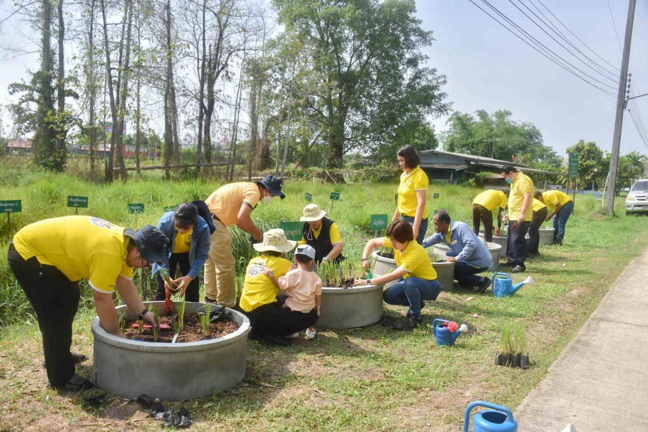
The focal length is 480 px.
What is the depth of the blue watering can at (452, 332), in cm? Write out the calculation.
Endpoints: (432, 330), (467, 330)
Real size ≈ 32.0 cm
Size in pixels = 467 - 432 = 35 px
Depth = focal length * real size / size in pixels = 480 * 32.0 / 35 = 438.9 cm
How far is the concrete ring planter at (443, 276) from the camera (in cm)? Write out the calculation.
Endpoints: (443, 261), (443, 291)
Real size ≈ 39.2 cm
Size in pixels = 291 - 261 = 30 px
Depth = focal length * real size / size in pixels = 480 * 39.2 / 30 = 627.2 cm
